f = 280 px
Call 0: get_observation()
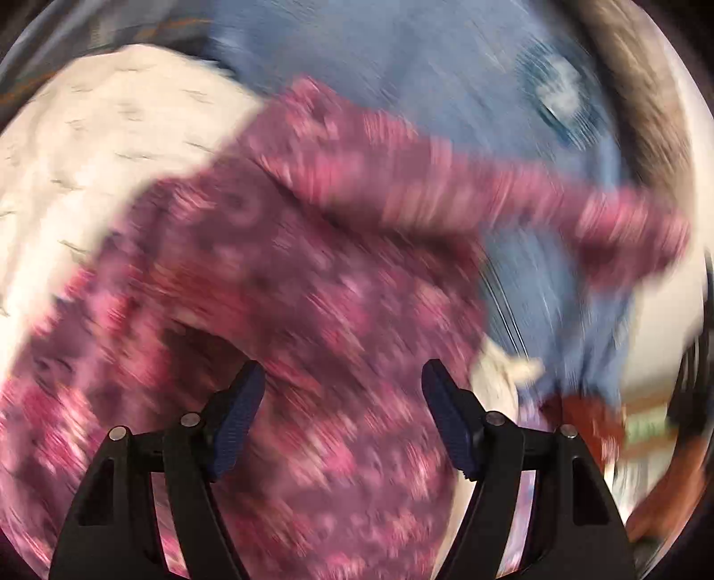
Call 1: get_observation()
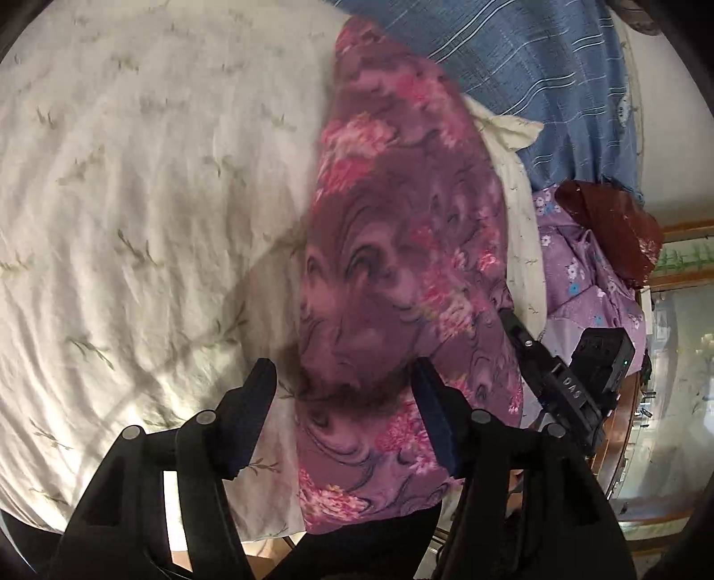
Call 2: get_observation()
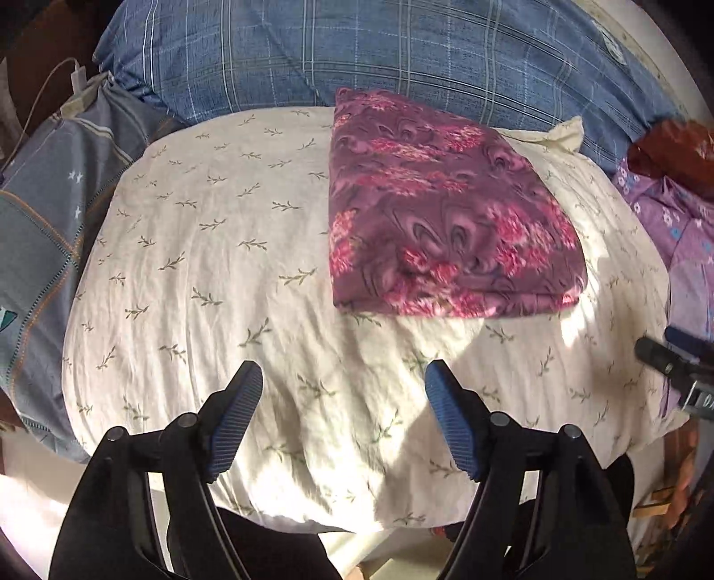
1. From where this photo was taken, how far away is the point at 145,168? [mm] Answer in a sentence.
The camera depth at the point at 145,168 is 286 millimeters.
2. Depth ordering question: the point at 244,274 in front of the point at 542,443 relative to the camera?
no
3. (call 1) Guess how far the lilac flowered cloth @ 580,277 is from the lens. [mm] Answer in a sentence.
The lilac flowered cloth @ 580,277 lies at roughly 385 millimeters from the camera.
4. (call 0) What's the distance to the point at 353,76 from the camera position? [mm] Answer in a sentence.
From the lens, the point at 353,76 is about 228 millimeters away.
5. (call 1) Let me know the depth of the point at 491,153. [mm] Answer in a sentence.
The range from the camera to the point at 491,153 is 351 millimeters.
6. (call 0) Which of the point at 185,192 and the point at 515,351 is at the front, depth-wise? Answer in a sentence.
Of the point at 185,192 and the point at 515,351, the camera is closer to the point at 185,192.
